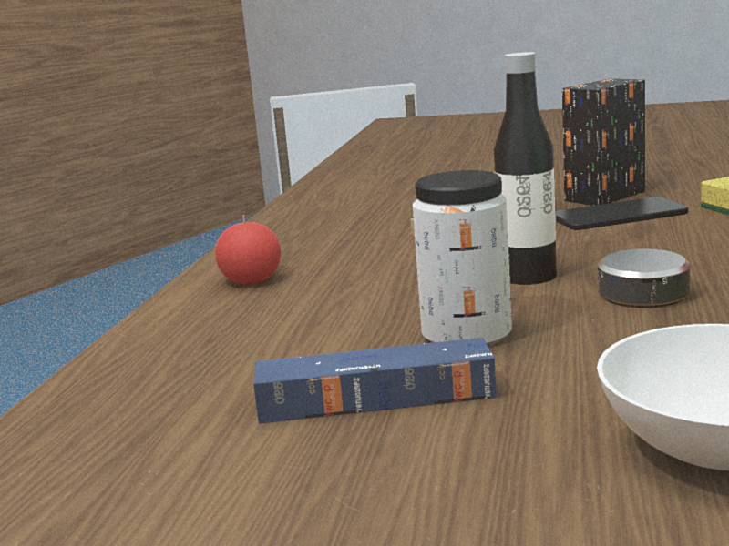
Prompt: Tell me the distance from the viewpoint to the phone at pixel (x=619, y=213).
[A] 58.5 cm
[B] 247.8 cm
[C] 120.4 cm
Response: C

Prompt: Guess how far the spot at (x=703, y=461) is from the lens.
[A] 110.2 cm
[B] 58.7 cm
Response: B

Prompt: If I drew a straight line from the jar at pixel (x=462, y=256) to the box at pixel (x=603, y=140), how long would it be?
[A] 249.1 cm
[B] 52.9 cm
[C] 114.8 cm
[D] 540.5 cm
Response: B

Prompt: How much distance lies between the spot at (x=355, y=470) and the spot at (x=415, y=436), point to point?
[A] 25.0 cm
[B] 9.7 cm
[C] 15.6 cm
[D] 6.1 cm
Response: D

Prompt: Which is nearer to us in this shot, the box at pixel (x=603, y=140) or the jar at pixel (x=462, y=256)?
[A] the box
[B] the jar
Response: B

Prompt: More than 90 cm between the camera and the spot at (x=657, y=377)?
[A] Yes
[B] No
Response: B

